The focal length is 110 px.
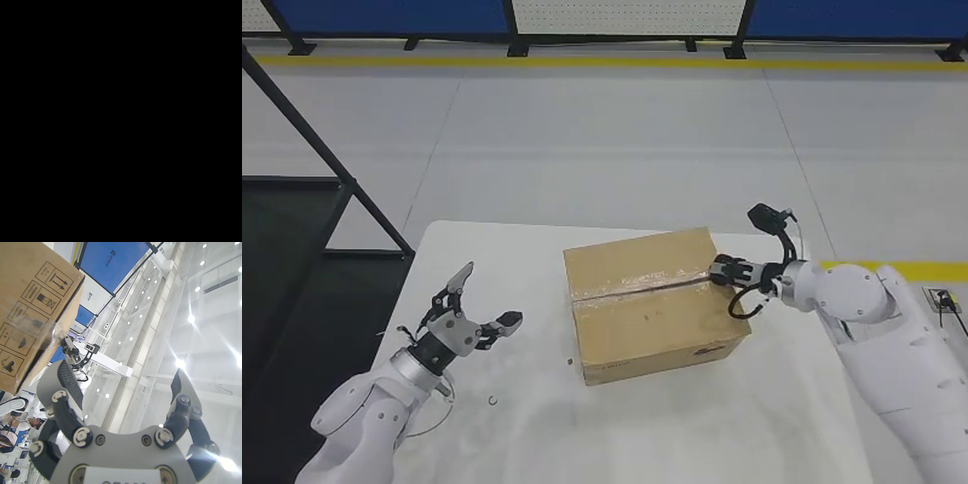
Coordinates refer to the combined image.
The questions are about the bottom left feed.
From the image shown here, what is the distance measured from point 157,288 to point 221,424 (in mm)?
7679

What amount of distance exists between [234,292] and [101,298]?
16.975ft

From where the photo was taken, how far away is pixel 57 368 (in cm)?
9.3

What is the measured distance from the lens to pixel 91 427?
0.07 m

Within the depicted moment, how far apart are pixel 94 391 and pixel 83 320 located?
5046 millimetres

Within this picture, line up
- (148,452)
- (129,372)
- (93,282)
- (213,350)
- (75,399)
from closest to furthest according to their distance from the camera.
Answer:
(148,452)
(75,399)
(93,282)
(213,350)
(129,372)

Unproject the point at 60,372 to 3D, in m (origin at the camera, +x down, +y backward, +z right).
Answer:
(0.008, -0.093, -0.051)

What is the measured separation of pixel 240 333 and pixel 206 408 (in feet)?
9.89

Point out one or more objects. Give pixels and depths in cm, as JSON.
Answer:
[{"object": "box", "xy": [19, 310], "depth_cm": 14.1}]

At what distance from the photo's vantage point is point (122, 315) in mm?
7430

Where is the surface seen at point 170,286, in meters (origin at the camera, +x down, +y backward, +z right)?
(-4.757, -6.544, 3.074)

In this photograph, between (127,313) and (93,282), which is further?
(127,313)

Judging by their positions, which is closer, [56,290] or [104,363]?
[56,290]

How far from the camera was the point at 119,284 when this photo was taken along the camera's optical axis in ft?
8.32

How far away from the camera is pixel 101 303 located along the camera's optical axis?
10.828ft

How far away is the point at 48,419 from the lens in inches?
3.04

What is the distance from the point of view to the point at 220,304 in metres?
4.18

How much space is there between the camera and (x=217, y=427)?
355.5cm
